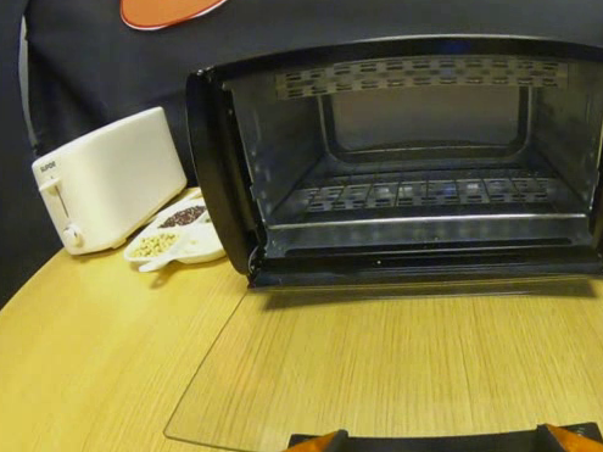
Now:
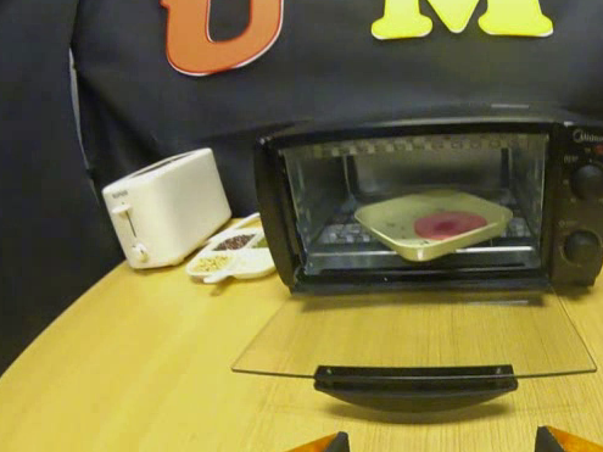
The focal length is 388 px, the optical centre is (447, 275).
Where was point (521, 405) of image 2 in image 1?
hidden
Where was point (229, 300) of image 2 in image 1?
[174, 292]
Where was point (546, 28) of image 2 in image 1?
out of view
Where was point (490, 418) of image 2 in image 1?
out of view
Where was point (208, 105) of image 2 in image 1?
[164, 62]
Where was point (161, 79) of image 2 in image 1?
[114, 40]
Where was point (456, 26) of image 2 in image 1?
out of view
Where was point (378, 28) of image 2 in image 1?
out of view
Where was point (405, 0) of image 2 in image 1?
out of view
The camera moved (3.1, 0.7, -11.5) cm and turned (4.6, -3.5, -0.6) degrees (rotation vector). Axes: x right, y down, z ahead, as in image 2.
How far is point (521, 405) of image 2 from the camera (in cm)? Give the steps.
Match in image 1: hidden, so can't triangulate
Estimated depth ~ 27.6 cm
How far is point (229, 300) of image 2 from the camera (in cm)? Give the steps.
Match in image 1: (174, 292)
Lens distortion: too large to triangulate
Estimated depth ~ 42.8 cm
